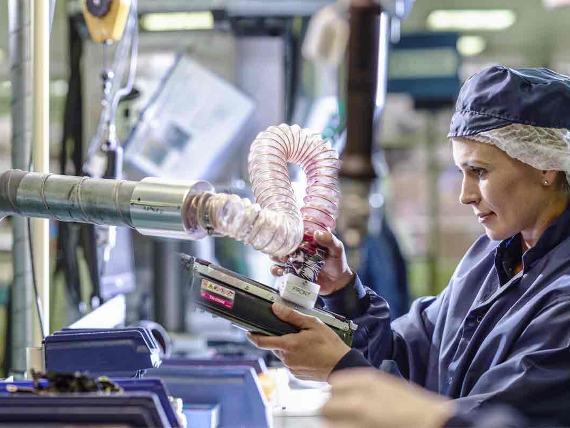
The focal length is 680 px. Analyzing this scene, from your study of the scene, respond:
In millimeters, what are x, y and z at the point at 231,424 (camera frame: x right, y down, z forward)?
(-110, 432, 1402)

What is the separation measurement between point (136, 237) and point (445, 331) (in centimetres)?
237

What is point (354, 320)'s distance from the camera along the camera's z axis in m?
1.69

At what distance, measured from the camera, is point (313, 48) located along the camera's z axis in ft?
3.05

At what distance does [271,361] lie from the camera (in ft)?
8.86

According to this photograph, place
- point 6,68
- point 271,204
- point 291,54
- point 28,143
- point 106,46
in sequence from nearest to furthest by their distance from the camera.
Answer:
1. point 271,204
2. point 28,143
3. point 106,46
4. point 291,54
5. point 6,68

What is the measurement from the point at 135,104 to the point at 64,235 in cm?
73

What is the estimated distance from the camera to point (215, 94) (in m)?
3.40

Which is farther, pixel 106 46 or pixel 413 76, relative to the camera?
pixel 413 76

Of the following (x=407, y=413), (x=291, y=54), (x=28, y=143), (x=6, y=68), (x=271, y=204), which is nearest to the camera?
(x=407, y=413)

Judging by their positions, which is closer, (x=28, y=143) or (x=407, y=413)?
(x=407, y=413)

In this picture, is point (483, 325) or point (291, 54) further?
point (291, 54)

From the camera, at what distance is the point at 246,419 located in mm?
1406

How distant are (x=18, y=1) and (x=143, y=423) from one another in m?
1.18

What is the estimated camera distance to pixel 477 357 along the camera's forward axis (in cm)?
148

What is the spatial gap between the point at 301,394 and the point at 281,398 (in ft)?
0.54

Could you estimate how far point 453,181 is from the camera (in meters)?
3.98

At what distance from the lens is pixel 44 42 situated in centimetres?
166

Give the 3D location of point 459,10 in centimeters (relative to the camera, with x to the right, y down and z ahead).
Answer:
(106, -123, 413)

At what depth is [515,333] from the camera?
4.66ft

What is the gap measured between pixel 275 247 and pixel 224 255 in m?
2.18

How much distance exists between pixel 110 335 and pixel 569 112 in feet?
3.50

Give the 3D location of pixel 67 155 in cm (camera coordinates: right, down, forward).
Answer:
(-108, -29, 338)
